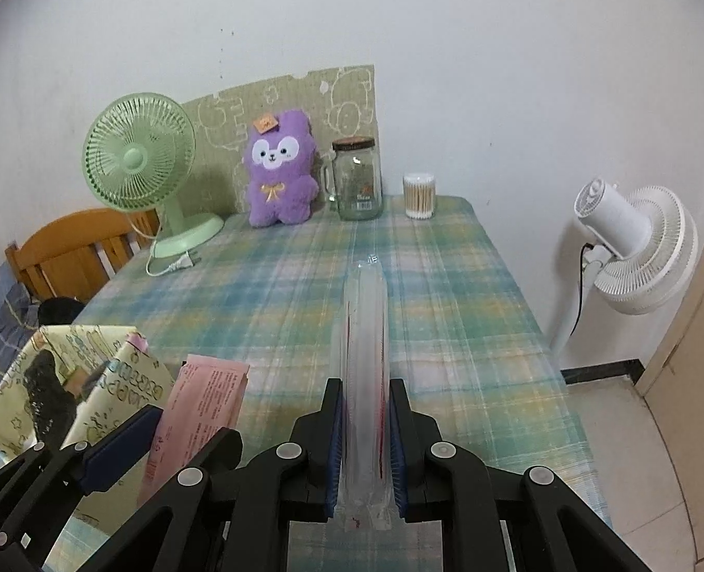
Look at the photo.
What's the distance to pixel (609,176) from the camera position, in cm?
I'd say 55.0 centimeters.
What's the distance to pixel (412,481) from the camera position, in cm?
I'd say 6.8 centimeters.
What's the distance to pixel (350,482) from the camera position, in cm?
I'd say 10.2 centimeters.
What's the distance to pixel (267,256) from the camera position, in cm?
I'd say 49.0 centimeters.
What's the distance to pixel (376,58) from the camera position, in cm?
I'd say 49.5 centimeters.
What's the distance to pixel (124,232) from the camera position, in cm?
I'd say 69.4 centimeters.
